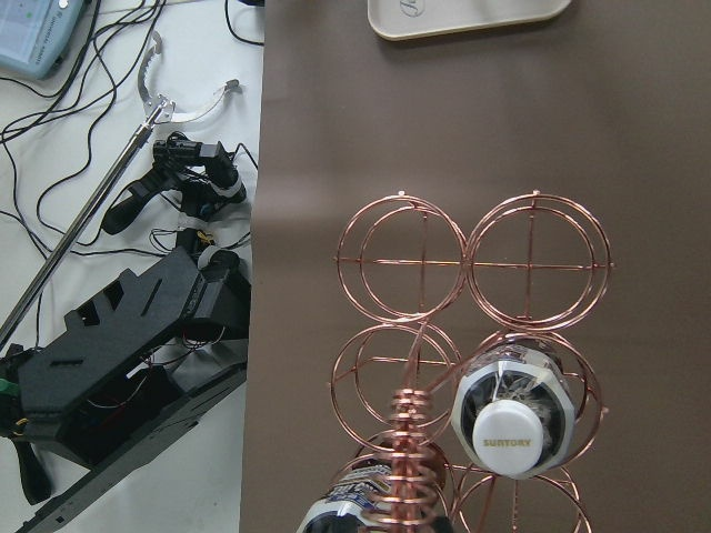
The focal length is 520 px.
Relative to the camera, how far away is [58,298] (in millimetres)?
785

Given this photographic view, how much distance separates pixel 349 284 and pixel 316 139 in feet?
0.567

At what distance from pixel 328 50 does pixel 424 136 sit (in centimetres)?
15.7

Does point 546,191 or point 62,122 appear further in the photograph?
point 62,122

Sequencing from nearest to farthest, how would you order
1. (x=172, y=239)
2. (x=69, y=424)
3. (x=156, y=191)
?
(x=69, y=424) < (x=156, y=191) < (x=172, y=239)

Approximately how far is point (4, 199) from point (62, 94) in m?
0.191

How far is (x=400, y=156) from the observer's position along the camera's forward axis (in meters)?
0.569

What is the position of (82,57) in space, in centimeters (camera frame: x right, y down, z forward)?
(-43.2, -33.6, 81.4)

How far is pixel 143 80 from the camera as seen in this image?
773 millimetres

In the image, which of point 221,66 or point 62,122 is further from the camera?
point 62,122

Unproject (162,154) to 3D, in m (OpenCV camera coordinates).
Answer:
(-0.235, -0.140, 0.630)

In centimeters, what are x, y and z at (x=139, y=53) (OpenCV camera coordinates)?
(-33.0, -33.0, 78.7)

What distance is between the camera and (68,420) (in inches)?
21.47

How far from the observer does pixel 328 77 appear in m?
0.598

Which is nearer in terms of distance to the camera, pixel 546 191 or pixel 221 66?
pixel 546 191

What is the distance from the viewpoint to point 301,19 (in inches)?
24.08

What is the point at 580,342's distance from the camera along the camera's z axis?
51.0cm

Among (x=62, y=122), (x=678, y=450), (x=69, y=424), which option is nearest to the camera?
(x=678, y=450)

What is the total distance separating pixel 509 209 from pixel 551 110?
0.110 m

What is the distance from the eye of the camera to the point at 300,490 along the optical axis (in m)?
0.567

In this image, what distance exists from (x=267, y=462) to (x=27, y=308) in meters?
0.433

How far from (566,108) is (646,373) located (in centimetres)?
27.5

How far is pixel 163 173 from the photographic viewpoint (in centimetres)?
66.7
